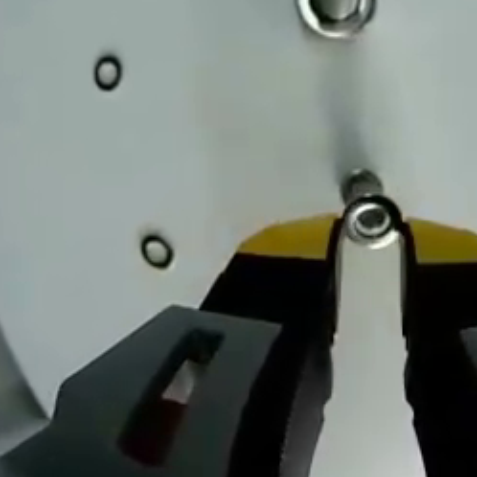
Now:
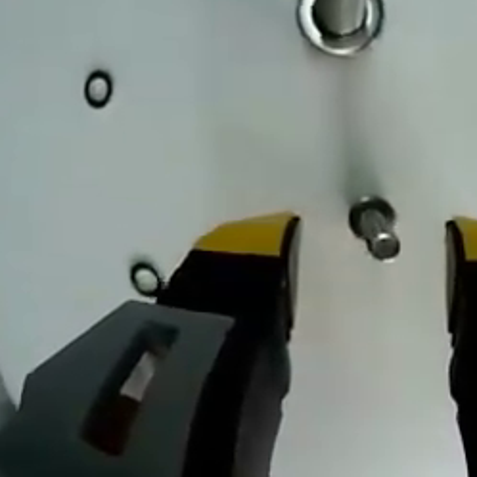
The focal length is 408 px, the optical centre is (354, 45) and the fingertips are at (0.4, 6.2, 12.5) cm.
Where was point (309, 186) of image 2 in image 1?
[303, 163]
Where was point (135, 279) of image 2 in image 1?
[145, 251]
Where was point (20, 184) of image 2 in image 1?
[31, 168]
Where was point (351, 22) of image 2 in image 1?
[346, 8]
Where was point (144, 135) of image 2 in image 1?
[151, 116]
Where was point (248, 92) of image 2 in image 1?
[248, 75]
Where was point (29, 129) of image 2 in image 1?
[40, 114]
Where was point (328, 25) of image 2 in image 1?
[324, 11]
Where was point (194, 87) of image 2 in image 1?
[197, 70]
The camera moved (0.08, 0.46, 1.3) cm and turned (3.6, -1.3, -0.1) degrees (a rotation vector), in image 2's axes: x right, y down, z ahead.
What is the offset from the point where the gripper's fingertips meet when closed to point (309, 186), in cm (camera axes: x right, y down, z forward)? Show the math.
Same point in image 1: (303, 163)
Lens distortion: small
With the camera's turn undone = (303, 163) rotated by (-3.6, 1.3, 0.1) degrees = (311, 191)
Disparity in y = 191 − 186 = 5 px, too small to triangulate
Depth by eye ≈ 16.4 cm
Right of the camera ≈ -1.9 cm
Down from the camera ≈ 6.0 cm
Offset = (right, down, depth) − fingertips = (-1.9, 6.0, 16.4) − (0.4, 6.2, 12.5) = (-2.3, -0.2, 3.9) cm
Would the fingertips close on that exact spot? no
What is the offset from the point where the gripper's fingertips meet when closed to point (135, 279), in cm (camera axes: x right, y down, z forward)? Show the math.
Same point in image 1: (145, 251)
Lens distortion: too large to triangulate
Depth by eye ≈ 14.7 cm
Right of the camera ≈ -10.3 cm
Down from the camera ≈ 11.0 cm
Offset = (right, down, depth) − fingertips = (-10.3, 11.0, 14.7) − (0.4, 6.2, 12.5) = (-10.7, 4.8, 2.2) cm
Would the fingertips close on that exact spot? no
